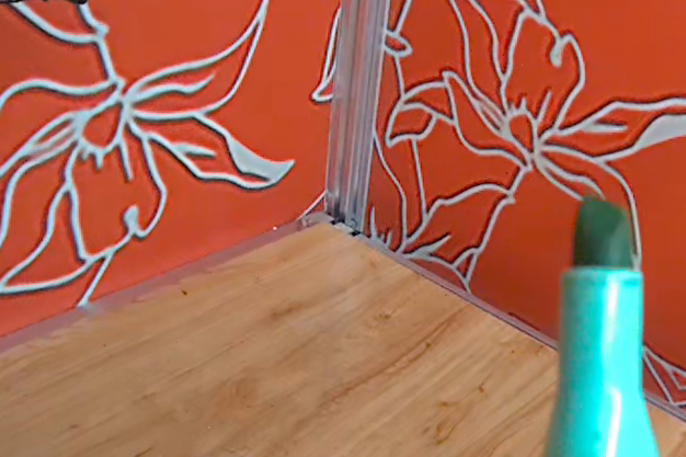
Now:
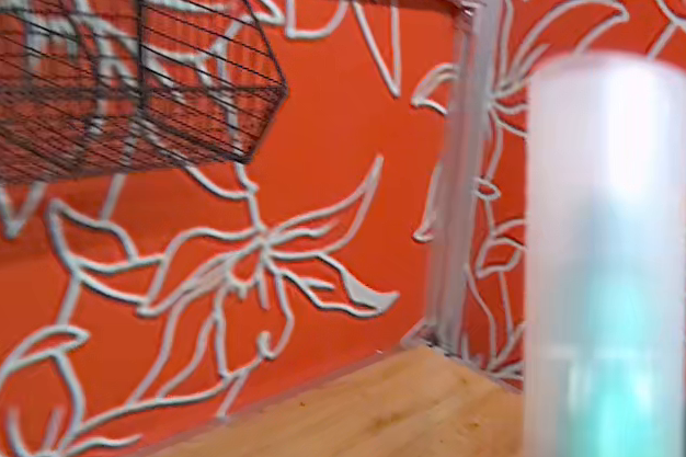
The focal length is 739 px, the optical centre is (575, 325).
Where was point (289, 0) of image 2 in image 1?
out of view
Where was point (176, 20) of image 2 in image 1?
out of view
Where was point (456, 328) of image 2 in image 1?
[362, 203]
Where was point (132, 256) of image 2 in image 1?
out of view
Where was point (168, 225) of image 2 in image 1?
out of view
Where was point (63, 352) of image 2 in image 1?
out of view
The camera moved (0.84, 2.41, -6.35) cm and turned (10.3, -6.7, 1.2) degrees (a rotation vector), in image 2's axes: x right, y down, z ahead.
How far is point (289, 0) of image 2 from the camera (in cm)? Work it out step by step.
Match in image 1: out of view, so can't triangulate
Depth ≈ 64.3 cm
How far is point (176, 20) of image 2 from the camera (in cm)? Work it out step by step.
Match in image 1: out of view, so can't triangulate
Depth ≈ 56.0 cm
